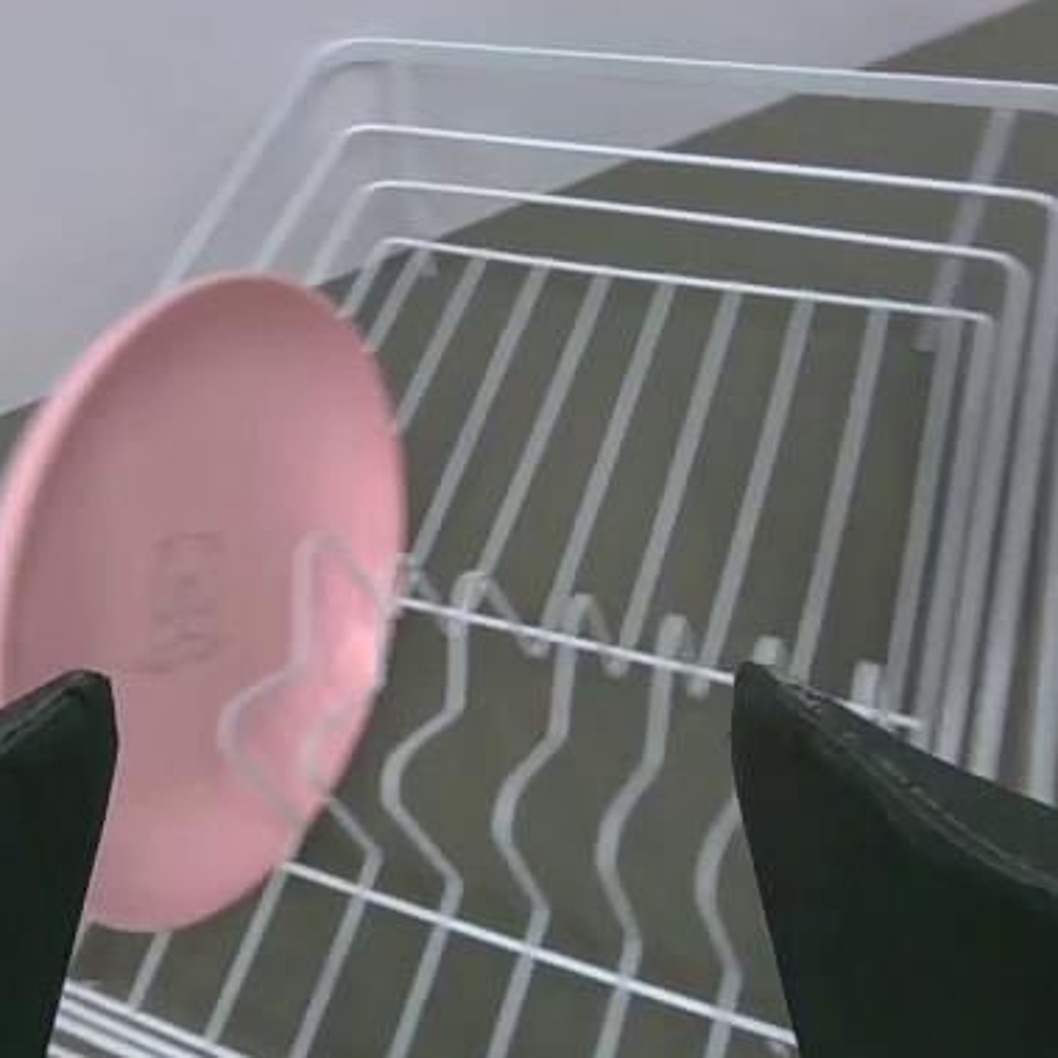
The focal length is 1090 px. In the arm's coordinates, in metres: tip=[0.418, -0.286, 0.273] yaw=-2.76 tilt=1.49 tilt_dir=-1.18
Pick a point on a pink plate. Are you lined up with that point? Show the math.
Pink plate: pixel (188, 595)
Spot straight below the gripper: (537, 1055)
Error right in the picture ≈ -0.096 m
Error up in the picture ≈ 0.118 m
Picture right, in the arm's axes = (cos(yaw), sin(yaw)) = (cos(-2.76), sin(-2.76)) = (-0.928, -0.372)
Picture up, in the arm's axes = (-sin(yaw), cos(yaw)) = (0.372, -0.928)
Move = error right × picture right + error up × picture up = -0.096 × (-0.928, -0.372) + 0.118 × (0.372, -0.928) = (0.133, -0.074) m
Target = tip + move = (0.418, -0.286) + (0.133, -0.074) = (0.551, -0.360) m
Length of the move = √(0.133² + (-0.074)²) = 0.152 m
Lined up (within 0.02 m)? 0.152 ≥ 0.02, so no
